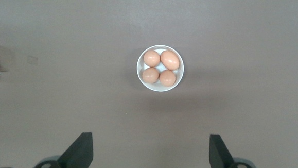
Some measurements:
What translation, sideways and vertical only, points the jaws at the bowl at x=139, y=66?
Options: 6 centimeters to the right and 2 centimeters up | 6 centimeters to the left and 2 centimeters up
6 centimeters to the left and 2 centimeters up
